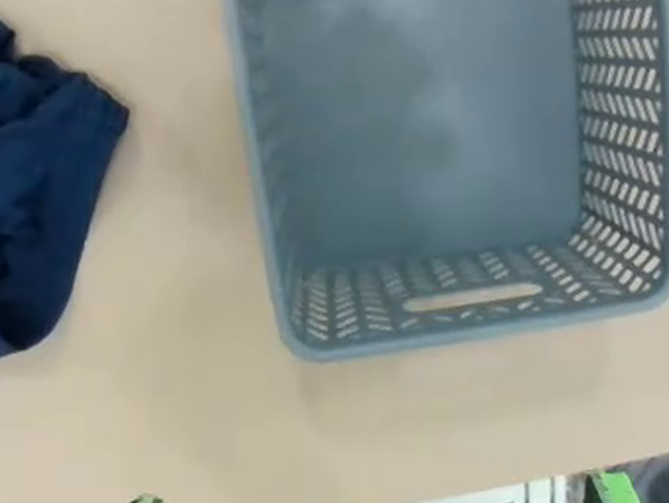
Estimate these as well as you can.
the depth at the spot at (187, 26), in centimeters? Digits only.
43.7

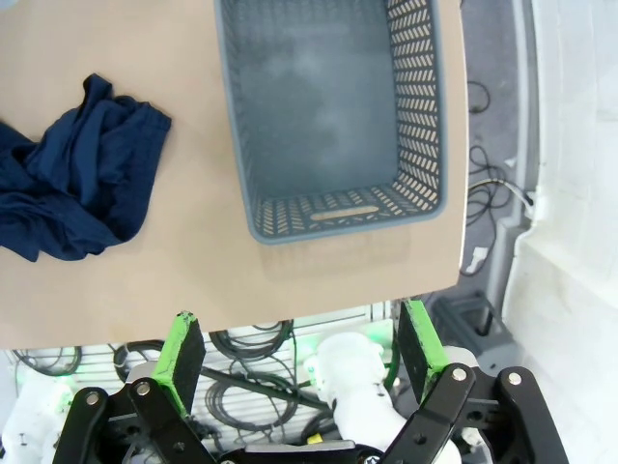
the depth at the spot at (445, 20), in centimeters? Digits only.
41.1

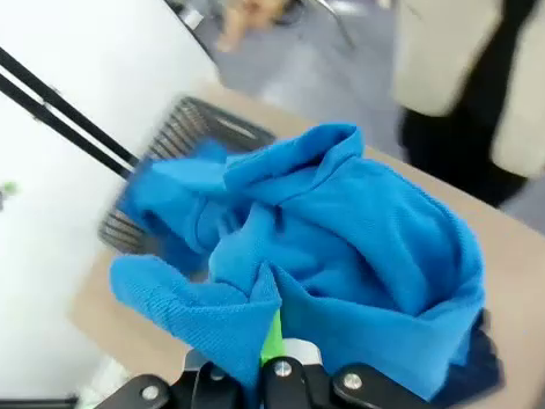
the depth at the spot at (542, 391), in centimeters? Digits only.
56.7

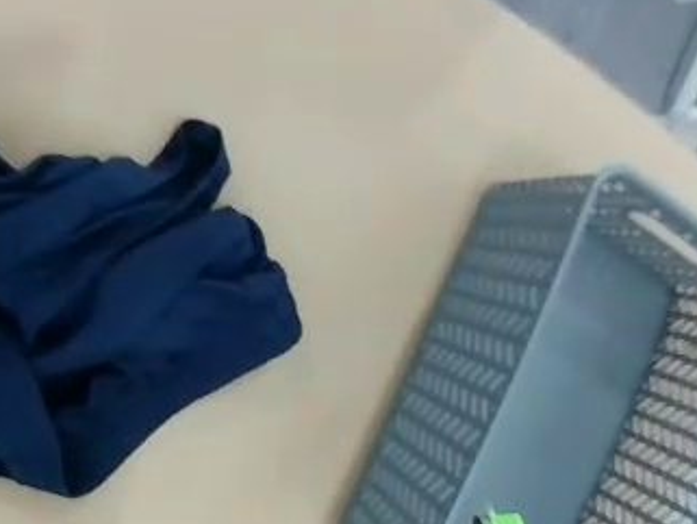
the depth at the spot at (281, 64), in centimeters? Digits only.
48.3

